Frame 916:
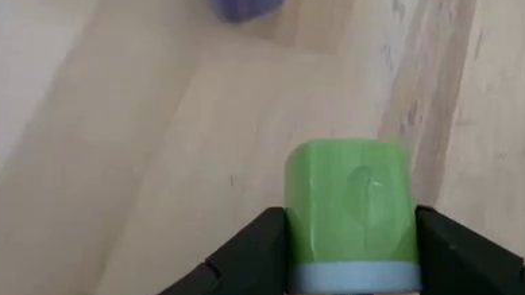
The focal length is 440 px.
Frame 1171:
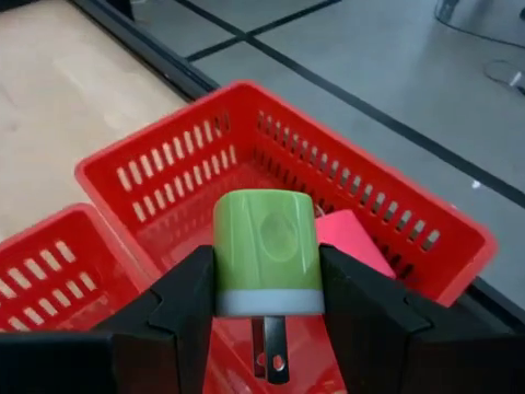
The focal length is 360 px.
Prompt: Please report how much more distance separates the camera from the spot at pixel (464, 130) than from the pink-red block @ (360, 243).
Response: Roughly 58.0 inches.

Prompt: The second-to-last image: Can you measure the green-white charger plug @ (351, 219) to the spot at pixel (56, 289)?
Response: ~3.8 inches

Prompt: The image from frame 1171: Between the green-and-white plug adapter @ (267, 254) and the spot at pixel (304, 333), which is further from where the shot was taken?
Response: The farther one is the spot at pixel (304, 333).

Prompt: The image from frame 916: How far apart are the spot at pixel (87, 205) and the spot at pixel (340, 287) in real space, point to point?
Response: I'd say 3.7 inches.

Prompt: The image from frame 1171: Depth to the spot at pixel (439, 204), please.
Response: Close to 6.0 inches.

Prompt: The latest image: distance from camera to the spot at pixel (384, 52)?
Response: Maybe 79.2 inches.

